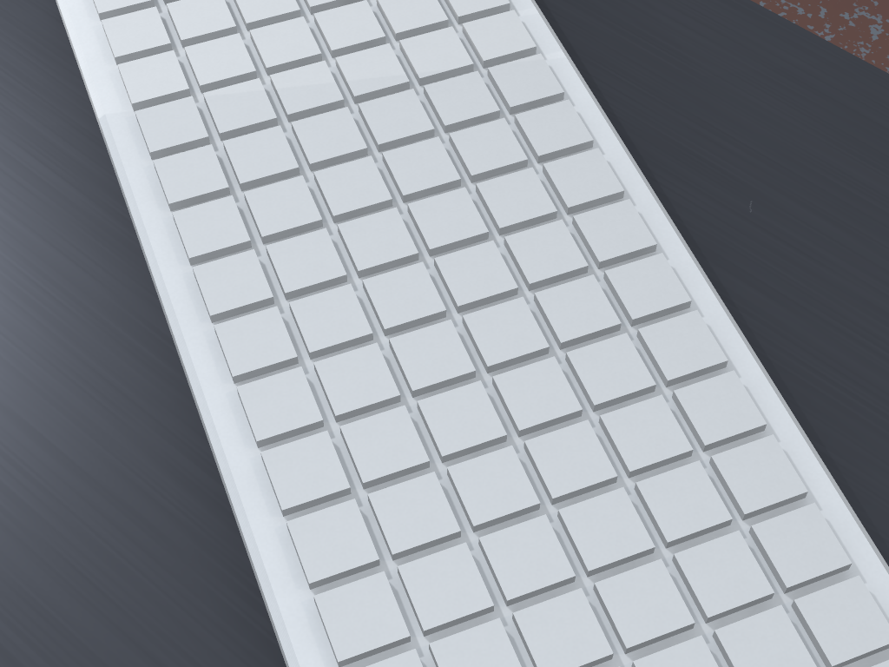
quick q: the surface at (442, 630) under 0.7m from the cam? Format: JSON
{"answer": true}

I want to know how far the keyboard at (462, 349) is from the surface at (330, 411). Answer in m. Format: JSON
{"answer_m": 0.03}

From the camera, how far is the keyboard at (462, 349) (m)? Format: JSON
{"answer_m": 0.35}

